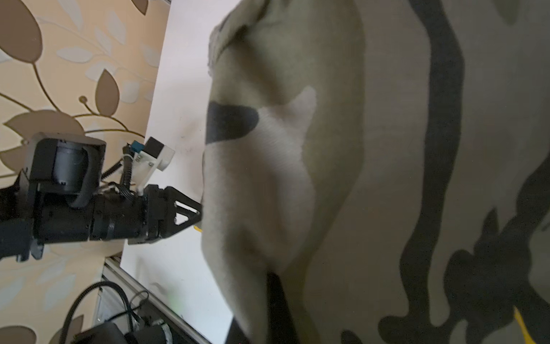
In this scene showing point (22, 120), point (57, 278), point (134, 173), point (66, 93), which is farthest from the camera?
point (57, 278)

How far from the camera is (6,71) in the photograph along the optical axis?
1.399 ft

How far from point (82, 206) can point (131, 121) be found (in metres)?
0.44

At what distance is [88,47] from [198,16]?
0.27 m

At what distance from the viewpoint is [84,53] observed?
0.52 meters

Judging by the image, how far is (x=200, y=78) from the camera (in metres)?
0.51

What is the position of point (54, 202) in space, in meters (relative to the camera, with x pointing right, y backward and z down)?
(-0.253, -0.264, 0.033)

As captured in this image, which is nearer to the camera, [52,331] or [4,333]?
[4,333]

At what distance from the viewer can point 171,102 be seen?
22.04 inches

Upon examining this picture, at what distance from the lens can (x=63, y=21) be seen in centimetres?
48.2

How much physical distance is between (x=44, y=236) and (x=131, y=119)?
1.478ft

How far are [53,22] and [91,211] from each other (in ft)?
1.53

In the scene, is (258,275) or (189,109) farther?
(189,109)

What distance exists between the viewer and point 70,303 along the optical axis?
597 mm

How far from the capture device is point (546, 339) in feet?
0.51

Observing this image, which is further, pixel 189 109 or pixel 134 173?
pixel 189 109

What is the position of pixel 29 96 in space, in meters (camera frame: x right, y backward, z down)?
(-0.513, -0.460, -0.146)

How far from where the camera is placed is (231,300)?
0.07 meters

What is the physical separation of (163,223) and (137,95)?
453mm

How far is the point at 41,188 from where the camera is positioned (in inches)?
9.53

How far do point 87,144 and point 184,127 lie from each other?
10.80 inches

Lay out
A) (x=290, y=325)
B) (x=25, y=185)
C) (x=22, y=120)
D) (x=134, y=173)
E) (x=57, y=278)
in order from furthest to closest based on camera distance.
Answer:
(x=57, y=278) > (x=22, y=120) > (x=134, y=173) > (x=25, y=185) > (x=290, y=325)

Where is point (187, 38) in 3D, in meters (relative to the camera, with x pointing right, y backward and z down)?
(-0.213, -0.555, -0.305)
